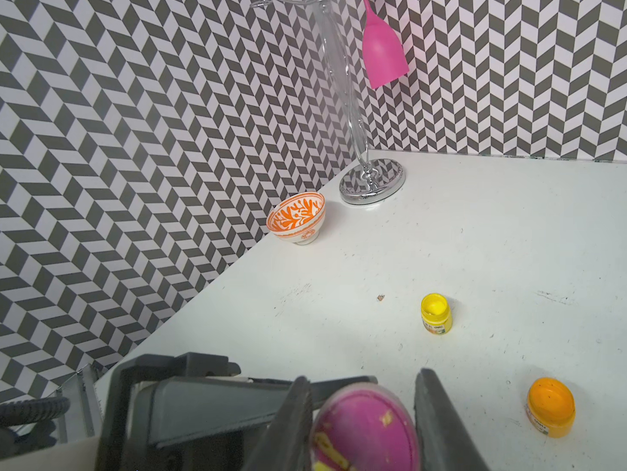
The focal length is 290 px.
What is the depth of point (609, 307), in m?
0.305
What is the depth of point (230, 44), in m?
0.533
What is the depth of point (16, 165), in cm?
37.0
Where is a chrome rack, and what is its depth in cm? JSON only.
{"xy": [371, 177], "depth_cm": 62.1}
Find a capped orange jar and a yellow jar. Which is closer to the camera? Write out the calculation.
Capped orange jar: pixel (552, 406), depth ~ 23.0 cm
Yellow jar: pixel (436, 315), depth ~ 31.7 cm
Comparison: 23.0 < 31.7
Closer to the camera: capped orange jar
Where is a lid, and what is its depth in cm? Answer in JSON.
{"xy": [364, 433], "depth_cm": 8.5}
